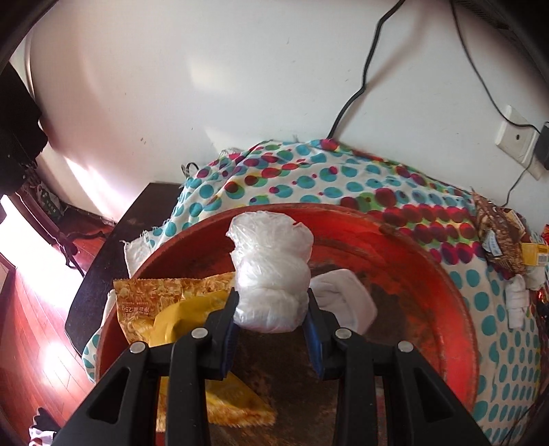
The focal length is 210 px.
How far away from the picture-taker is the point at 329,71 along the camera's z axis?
0.219 m

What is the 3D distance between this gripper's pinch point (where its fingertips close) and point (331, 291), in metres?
0.041

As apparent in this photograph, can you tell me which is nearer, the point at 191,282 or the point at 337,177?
the point at 191,282

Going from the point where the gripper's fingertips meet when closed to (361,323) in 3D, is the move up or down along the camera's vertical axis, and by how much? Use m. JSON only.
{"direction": "down", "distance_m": 0.026}

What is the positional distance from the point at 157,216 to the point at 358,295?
46.7cm

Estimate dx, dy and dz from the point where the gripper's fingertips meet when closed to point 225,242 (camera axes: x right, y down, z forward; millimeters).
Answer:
(-43, -29, 68)

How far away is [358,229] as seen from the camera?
0.620 feet

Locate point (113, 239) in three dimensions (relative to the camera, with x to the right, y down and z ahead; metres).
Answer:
(-0.391, 0.007, 0.418)

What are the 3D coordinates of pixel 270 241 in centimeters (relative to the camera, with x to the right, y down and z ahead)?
(0.0, 0.2, 11.3)

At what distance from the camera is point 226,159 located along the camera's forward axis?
0.370 meters

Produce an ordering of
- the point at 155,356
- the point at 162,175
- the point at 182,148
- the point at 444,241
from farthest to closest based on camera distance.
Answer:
the point at 162,175
the point at 182,148
the point at 444,241
the point at 155,356

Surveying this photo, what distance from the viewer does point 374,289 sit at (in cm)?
17.8

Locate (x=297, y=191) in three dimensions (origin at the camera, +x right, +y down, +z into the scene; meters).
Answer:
(0.034, -0.057, 0.259)

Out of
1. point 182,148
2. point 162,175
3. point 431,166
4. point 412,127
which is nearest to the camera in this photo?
point 412,127

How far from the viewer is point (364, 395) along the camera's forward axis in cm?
4.4

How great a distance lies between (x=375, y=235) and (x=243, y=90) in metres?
0.293

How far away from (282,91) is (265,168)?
0.431ft

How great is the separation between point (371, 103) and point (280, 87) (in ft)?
0.454

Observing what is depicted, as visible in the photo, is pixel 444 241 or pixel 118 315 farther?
pixel 444 241

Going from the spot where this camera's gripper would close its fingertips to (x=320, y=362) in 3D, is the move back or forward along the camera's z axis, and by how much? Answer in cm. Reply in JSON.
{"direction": "back", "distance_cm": 6.4}

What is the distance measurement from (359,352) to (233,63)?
1.216ft

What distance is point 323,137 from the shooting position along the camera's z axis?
312 millimetres

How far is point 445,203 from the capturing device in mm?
241

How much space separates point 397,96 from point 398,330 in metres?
0.298

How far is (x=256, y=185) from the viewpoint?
0.873ft

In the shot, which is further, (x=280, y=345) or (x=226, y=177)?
(x=226, y=177)

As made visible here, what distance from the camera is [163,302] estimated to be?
0.466 ft
